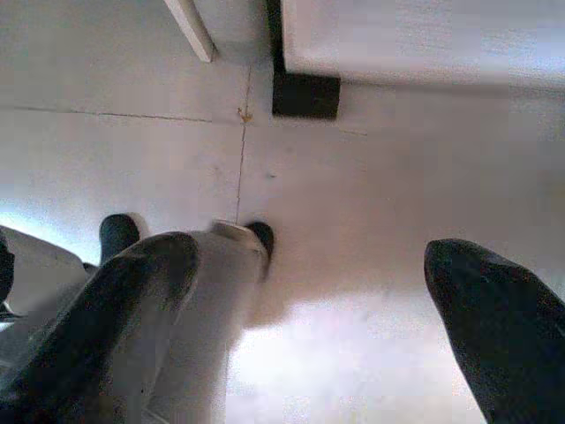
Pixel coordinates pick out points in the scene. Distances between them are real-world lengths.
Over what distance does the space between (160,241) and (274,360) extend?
2.089ft

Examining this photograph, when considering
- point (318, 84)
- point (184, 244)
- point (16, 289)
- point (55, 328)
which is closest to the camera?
point (55, 328)

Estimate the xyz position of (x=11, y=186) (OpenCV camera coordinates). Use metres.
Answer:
(-0.504, -0.039, 0.662)

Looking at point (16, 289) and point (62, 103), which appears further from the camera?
point (62, 103)

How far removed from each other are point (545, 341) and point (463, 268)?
0.93 inches

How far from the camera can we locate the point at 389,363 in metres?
0.66

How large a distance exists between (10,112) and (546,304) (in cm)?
84.1

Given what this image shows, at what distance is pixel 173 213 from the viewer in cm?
65.9

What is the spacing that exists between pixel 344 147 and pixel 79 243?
0.52 metres

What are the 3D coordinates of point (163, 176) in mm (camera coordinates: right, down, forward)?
(-220, -59, 660)

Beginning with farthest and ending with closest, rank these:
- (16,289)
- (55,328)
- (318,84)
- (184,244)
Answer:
(318,84)
(16,289)
(184,244)
(55,328)

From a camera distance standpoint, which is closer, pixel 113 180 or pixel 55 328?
pixel 55 328

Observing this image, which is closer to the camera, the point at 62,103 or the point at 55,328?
the point at 55,328

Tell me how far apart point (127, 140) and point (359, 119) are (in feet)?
1.41

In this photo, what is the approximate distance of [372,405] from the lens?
664 millimetres

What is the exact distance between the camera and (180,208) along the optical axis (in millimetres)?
659

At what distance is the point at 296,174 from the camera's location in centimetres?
65.4

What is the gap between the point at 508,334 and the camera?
0.224 ft

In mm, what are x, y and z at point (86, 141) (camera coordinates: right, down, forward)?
(-367, -123, 663)

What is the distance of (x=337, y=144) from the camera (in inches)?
25.67

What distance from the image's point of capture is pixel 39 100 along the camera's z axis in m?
0.66

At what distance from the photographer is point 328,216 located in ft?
2.15

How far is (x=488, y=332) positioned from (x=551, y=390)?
15mm
